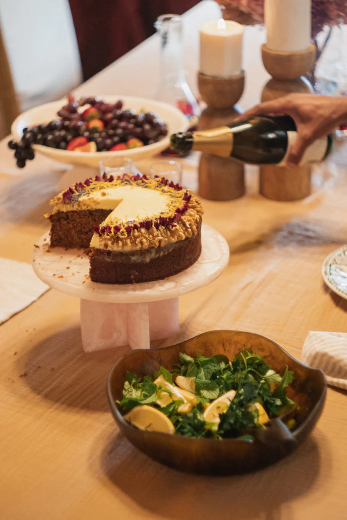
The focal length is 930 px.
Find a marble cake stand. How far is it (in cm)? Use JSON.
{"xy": [127, 300], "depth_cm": 129.5}
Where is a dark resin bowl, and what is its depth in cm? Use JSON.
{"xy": [222, 448], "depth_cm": 112.1}
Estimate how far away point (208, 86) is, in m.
1.797
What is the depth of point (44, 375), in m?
1.375
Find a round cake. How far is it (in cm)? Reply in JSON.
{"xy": [129, 227], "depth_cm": 132.6}
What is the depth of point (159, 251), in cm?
133.8
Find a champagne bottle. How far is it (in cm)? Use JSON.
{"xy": [251, 142], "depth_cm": 167.8}
